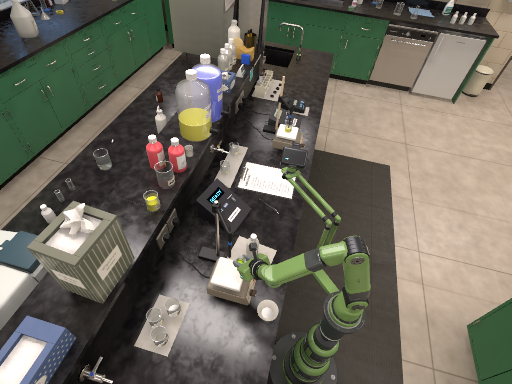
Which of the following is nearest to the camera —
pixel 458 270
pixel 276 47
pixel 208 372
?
pixel 208 372

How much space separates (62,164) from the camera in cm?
297.8

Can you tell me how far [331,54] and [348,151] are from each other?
1046 millimetres

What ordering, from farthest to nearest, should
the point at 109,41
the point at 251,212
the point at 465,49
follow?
the point at 465,49, the point at 109,41, the point at 251,212

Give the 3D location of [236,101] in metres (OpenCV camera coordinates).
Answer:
(-0.127, -0.590, 2.003)

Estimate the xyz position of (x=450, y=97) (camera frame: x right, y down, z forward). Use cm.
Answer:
(272.7, -132.5, 430.6)

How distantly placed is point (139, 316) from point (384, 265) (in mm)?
1974

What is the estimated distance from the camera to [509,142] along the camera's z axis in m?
3.787

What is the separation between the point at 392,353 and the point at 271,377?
83.0 cm

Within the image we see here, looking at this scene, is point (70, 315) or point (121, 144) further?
point (121, 144)

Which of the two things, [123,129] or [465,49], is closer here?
[123,129]

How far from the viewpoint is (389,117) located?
156.40 inches

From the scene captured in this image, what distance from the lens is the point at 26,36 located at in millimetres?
2744

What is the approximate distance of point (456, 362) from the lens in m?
2.022

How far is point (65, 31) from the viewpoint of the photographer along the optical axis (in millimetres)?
2910

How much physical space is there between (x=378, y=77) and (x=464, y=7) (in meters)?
1.333

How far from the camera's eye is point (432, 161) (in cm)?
342.5

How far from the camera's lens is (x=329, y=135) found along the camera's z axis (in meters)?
3.613

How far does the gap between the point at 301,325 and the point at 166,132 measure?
1.539m

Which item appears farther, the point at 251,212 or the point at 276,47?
the point at 276,47

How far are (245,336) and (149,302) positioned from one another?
1.314ft

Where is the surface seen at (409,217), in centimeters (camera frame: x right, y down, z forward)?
(142.1, 23.6, 284.3)

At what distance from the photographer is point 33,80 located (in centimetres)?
269.4
